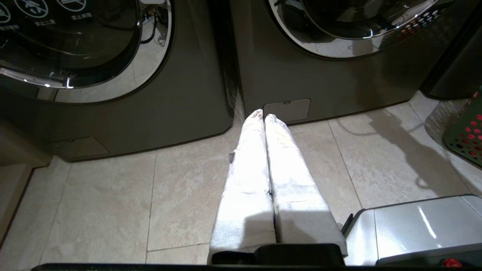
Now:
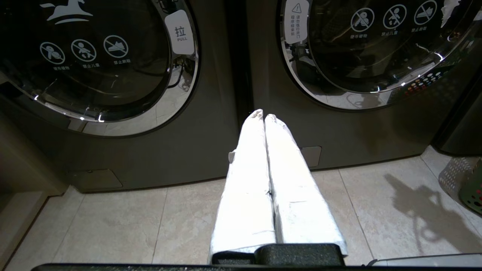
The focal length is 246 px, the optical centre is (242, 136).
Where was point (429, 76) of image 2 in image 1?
[425, 15]
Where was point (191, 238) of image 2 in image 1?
[185, 197]
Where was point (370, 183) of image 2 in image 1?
[359, 132]
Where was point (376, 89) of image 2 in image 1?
[369, 33]
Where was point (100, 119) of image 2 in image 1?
[69, 85]
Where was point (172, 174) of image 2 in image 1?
[159, 137]
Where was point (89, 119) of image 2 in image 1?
[56, 86]
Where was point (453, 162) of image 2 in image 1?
[440, 105]
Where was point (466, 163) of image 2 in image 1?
[452, 106]
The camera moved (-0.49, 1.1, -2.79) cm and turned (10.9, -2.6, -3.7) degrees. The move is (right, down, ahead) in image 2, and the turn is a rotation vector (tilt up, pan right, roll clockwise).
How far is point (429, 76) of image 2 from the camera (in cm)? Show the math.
Match in image 1: (425, 15)
Lens distortion: small
With the camera's turn undone = (425, 15) rotated by (-10.9, 2.6, 3.7) degrees = (436, 77)
Shift in x = 436 - 429 = 7 px, too small to triangulate
Depth by eye ≈ 67.4 cm
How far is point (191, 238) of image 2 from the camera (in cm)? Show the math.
Match in image 1: (185, 197)
Lens distortion: small
With the camera's turn undone = (185, 197) rotated by (-10.9, 2.6, 3.7) degrees = (188, 245)
Shift in y = 245 - 238 = 7 px, too small to triangulate
Depth by eye ≈ 80.8 cm
